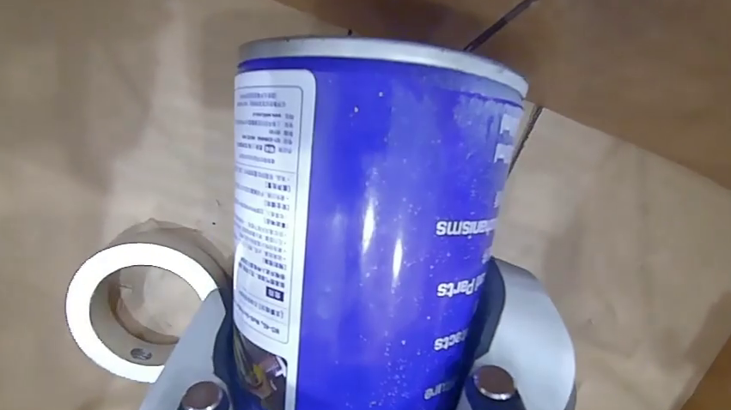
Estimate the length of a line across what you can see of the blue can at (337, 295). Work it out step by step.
Physical span ≈ 5.2 cm
Opposite edges: (233, 282), (473, 314)
Span in the image = √((473 − 233)² + (314 − 282)²) = 242 px
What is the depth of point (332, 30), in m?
0.124
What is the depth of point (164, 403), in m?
0.089
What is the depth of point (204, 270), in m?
0.136
